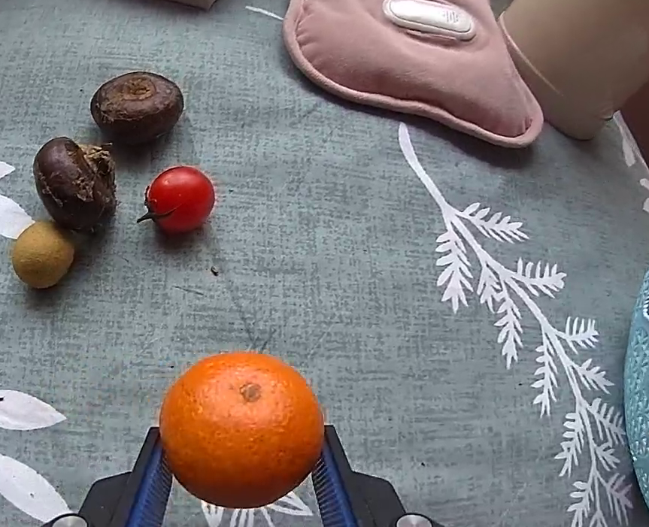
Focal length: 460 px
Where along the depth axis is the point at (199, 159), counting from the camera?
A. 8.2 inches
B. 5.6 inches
A.

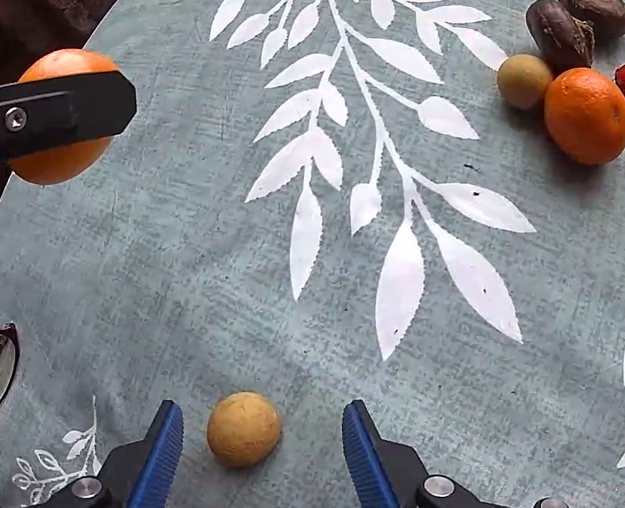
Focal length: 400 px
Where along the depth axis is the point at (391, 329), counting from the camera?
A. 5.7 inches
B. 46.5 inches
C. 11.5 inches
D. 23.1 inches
A.

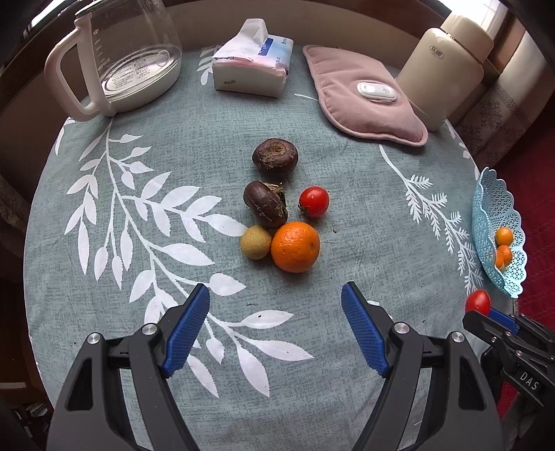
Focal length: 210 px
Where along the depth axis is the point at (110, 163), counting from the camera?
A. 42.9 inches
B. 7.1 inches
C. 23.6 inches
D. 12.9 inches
B.

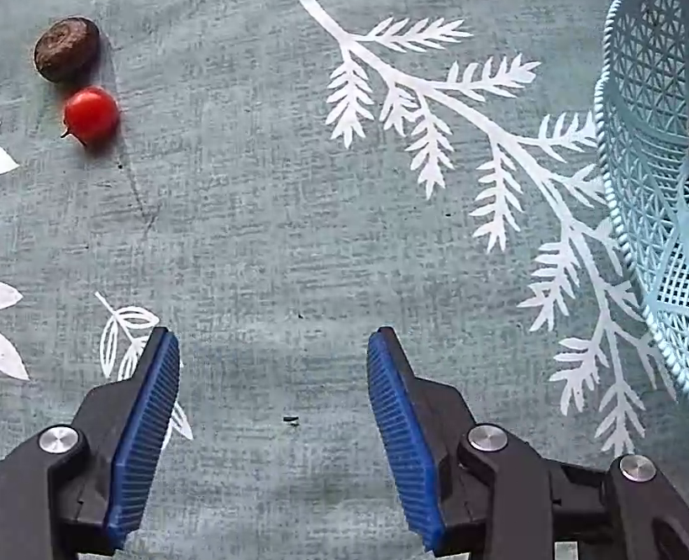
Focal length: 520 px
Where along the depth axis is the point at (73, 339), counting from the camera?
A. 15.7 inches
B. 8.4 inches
B.

